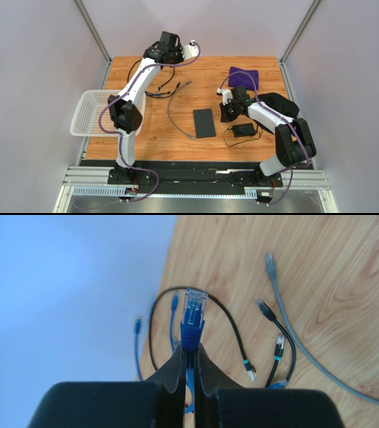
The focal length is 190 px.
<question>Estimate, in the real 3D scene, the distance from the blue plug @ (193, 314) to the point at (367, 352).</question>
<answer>About 0.295 m apart.</answer>
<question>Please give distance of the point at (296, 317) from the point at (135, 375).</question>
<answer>About 0.497 m.</answer>
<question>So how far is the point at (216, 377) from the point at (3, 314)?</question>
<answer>They're about 0.427 m apart.</answer>
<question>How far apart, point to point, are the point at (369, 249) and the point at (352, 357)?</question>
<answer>I get 0.148 m.</answer>
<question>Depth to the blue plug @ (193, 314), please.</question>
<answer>0.110 m or so.</answer>
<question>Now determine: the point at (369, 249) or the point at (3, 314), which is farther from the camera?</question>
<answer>The point at (3, 314) is further.</answer>
